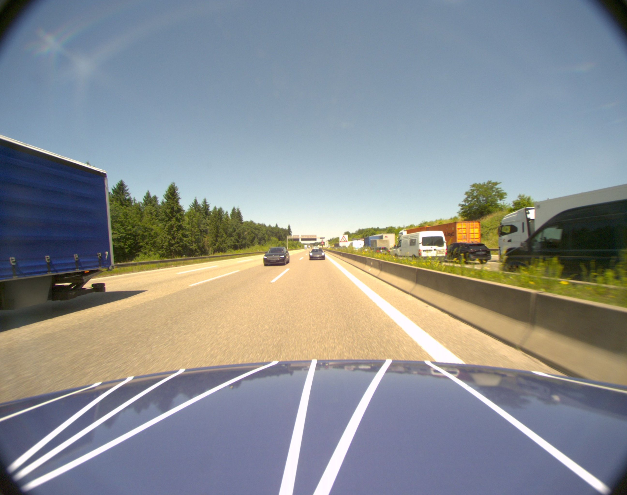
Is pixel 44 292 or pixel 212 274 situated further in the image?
pixel 212 274

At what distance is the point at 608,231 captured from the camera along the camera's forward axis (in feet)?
16.7

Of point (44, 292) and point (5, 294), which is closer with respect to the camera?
point (5, 294)

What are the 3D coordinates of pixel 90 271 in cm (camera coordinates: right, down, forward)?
(-624, 59, 613)

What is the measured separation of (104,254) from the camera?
6551 mm

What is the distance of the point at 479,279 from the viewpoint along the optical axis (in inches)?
230

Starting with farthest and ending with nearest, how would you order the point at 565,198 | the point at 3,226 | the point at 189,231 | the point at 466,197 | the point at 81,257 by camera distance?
the point at 189,231 > the point at 466,197 > the point at 565,198 > the point at 81,257 > the point at 3,226

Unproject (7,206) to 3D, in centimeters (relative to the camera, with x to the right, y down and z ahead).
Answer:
(-631, -90, 452)

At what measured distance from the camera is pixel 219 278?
12.5 m

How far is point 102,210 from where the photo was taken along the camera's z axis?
6.56 m

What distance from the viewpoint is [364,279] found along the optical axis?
34.3ft

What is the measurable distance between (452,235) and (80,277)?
26.8 metres

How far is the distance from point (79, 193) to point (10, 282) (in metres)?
2.60

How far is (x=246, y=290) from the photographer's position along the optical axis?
8750 millimetres

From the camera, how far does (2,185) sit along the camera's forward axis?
14.7 feet

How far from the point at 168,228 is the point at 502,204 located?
92712 mm

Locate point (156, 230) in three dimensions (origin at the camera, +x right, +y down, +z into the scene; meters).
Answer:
(-47.40, -5.71, 65.77)

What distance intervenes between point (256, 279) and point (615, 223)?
1229cm

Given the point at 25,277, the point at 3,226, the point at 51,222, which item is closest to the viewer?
the point at 3,226

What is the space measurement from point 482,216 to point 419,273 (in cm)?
4977

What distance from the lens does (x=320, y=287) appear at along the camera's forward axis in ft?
28.9

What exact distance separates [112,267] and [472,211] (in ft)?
175

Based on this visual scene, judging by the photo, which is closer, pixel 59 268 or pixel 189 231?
pixel 59 268
